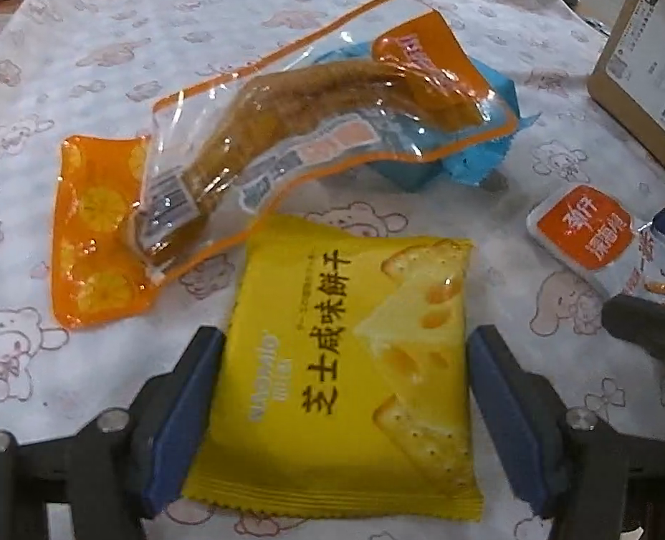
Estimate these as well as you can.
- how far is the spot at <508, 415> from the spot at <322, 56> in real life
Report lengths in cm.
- 13.6 cm
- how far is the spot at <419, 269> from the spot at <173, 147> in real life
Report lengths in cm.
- 9.5 cm
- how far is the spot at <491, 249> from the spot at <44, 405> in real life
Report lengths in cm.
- 17.0 cm
